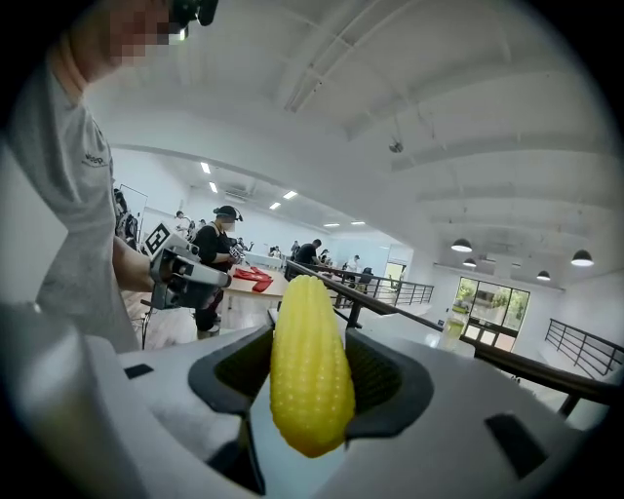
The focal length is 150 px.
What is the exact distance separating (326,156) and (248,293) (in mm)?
2502

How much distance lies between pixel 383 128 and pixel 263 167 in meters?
2.110

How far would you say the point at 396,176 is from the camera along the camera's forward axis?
3106 millimetres

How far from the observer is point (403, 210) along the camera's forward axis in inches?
140.55

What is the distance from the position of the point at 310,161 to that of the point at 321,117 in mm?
839

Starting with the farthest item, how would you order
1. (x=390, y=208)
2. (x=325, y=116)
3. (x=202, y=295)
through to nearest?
1. (x=390, y=208)
2. (x=325, y=116)
3. (x=202, y=295)

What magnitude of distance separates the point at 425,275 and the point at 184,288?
6.945m

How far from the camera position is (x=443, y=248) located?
5162 mm

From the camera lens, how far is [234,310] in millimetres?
2169

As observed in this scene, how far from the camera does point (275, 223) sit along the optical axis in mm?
6241

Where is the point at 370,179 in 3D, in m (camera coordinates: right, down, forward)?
(1.286, -1.523, 2.896)

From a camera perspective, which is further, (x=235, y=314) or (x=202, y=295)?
(x=235, y=314)

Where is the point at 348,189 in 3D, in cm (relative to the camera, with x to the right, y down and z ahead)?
(72.1, -118.6, 273.0)

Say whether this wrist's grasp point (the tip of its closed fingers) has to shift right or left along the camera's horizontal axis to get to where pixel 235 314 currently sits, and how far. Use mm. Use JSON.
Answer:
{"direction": "left", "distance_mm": 1202}

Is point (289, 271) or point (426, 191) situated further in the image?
point (426, 191)

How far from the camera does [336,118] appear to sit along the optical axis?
1.989 m

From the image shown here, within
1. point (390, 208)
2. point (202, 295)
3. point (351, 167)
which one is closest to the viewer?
point (202, 295)

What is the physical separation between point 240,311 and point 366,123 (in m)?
3.785

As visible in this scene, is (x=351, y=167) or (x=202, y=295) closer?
(x=202, y=295)

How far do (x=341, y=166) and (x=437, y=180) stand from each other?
2.391 metres

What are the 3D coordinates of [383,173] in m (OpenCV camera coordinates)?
(1.657, -1.751, 2.977)

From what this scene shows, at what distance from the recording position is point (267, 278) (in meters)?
1.865

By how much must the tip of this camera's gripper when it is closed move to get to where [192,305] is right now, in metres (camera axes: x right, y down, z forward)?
(-0.238, 0.062, 0.134)

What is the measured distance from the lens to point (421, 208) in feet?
12.820

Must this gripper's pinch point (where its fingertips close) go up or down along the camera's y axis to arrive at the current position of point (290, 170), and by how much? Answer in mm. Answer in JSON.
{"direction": "up", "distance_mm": 1342}

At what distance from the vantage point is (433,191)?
3.104 m

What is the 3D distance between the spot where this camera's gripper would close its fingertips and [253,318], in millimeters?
2415
